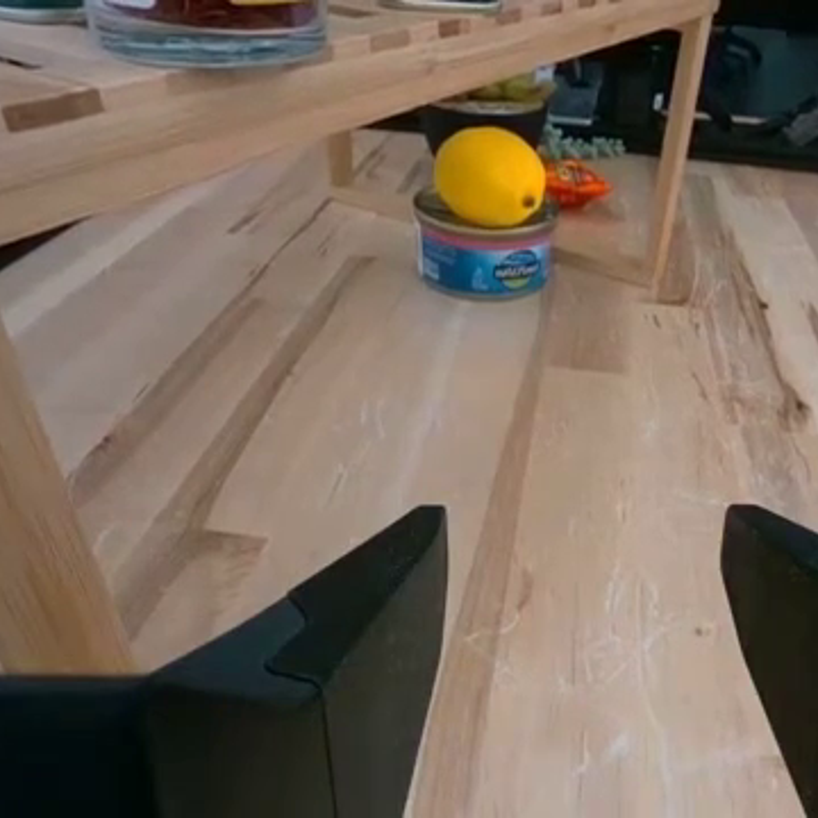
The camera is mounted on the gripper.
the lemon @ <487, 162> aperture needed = 6 centimeters.
